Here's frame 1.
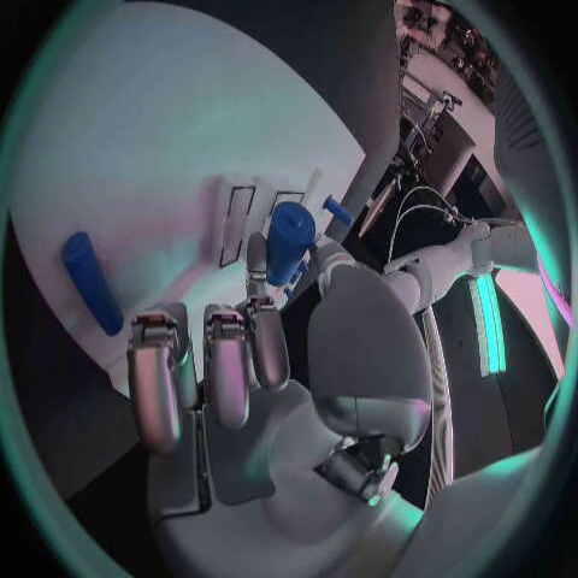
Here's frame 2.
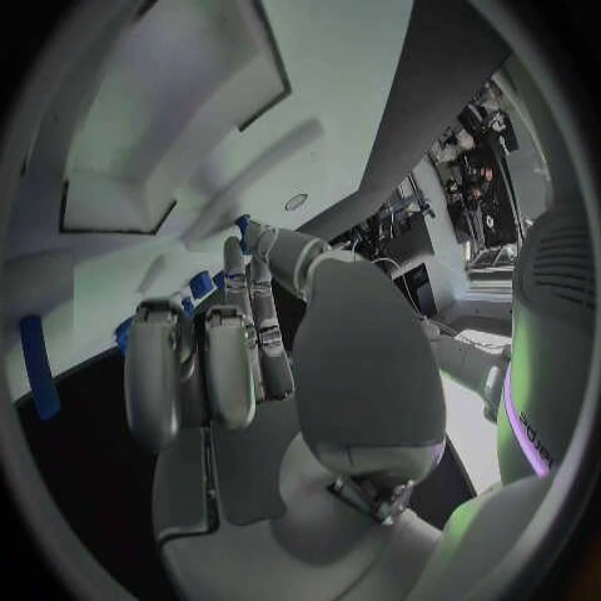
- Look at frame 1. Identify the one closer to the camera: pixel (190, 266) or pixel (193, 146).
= pixel (193, 146)
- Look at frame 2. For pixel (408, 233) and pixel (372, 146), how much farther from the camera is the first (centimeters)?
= 108.8
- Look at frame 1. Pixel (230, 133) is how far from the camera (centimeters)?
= 7.1
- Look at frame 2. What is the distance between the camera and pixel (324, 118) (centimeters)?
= 7.1
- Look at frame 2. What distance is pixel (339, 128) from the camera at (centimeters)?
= 8.3
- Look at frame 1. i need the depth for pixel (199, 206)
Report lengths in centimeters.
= 8.6
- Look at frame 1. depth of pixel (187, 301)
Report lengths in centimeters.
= 12.7
